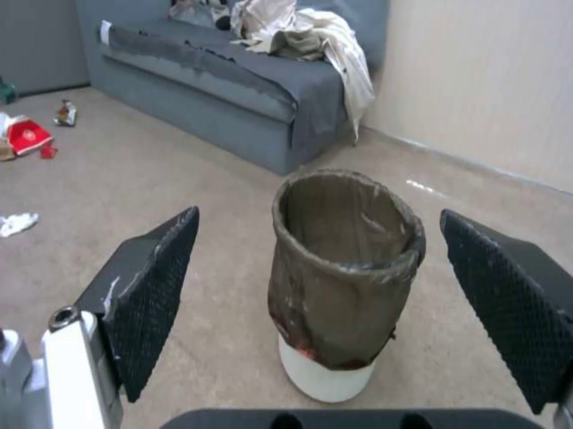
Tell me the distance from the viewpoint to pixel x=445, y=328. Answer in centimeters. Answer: Roughly 69.7 centimeters.
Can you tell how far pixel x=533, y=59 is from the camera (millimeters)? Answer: The depth is 1253 millimeters.
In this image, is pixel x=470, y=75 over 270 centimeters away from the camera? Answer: No
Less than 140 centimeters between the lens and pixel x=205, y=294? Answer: Yes
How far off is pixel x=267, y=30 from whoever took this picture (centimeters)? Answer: Approximately 142.8 centimeters.
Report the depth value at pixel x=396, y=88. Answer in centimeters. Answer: Looks like 155.1 centimeters.
